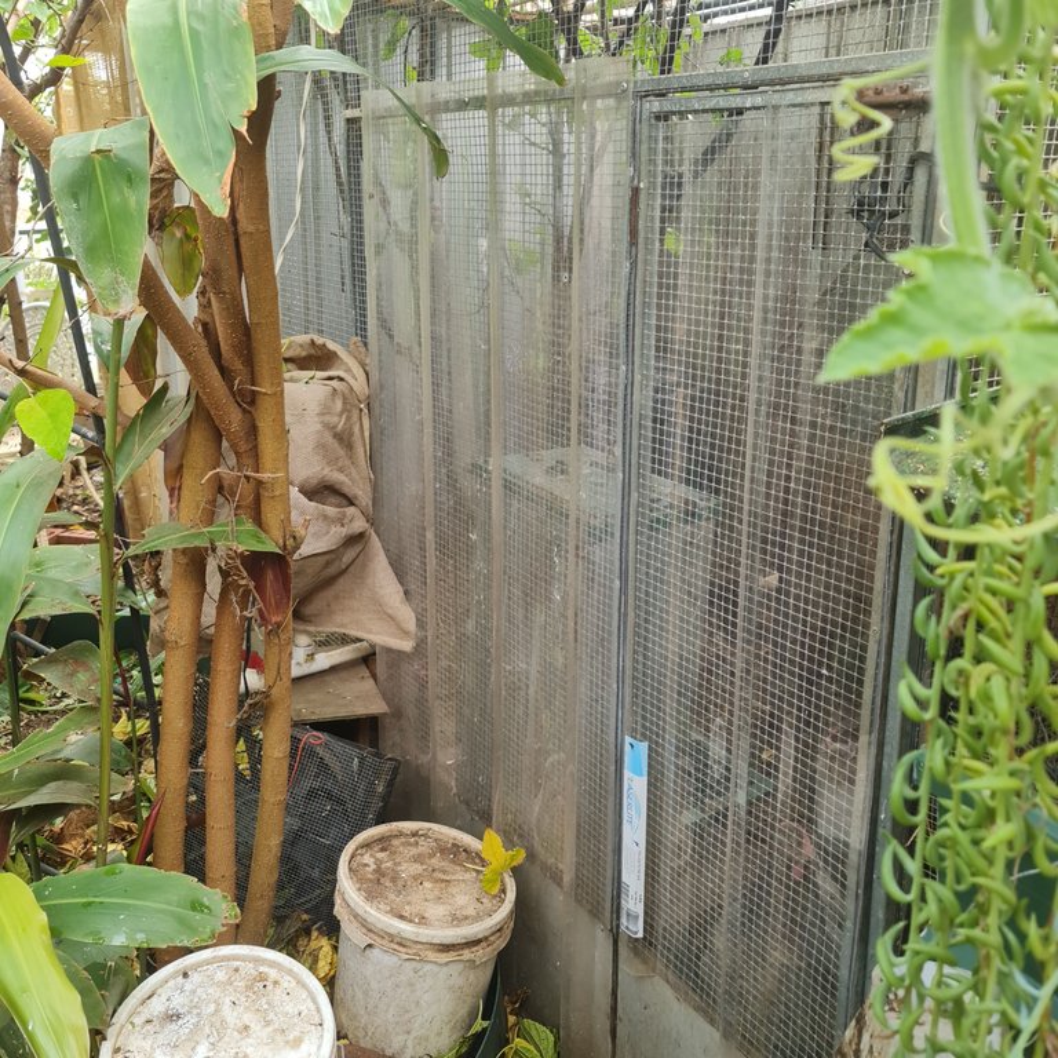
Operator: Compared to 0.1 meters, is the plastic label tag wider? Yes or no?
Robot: no
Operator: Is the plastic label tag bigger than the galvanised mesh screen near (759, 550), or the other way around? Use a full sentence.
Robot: Size-wise, of the plastic label tag and the galvanised mesh screen near (759, 550), the bigger one is the galvanised mesh screen.
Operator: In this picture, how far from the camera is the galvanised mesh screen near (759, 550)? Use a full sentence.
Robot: Measured from the camera, the galvanised mesh screen near (759, 550) is 2.64 meters away.
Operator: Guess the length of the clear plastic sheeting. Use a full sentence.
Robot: Along its longest axis, the clear plastic sheeting measures 1.80 meters.
